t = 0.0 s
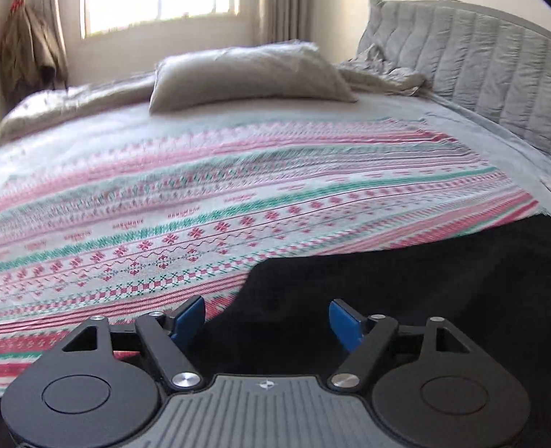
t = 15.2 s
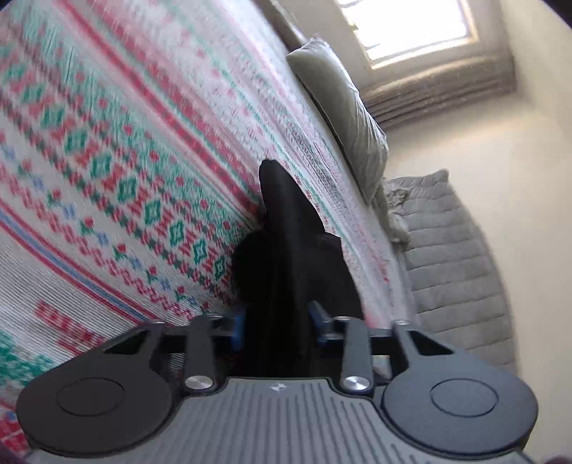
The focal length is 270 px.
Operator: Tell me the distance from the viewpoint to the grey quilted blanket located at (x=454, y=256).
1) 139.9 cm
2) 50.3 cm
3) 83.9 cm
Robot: 1) 139.9 cm
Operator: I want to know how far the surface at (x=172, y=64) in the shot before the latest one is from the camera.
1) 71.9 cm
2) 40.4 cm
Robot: 1) 71.9 cm
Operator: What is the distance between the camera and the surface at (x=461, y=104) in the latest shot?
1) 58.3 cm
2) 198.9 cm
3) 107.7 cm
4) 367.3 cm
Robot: 2) 198.9 cm
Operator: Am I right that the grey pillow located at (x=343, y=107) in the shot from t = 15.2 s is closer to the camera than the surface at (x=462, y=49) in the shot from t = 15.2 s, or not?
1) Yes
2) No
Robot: 1) Yes
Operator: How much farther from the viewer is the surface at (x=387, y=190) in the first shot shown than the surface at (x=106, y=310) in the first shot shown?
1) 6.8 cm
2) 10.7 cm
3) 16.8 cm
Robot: 3) 16.8 cm
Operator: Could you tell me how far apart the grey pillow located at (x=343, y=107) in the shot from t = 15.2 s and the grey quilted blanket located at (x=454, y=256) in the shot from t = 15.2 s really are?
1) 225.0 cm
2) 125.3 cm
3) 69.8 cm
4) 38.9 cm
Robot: 2) 125.3 cm
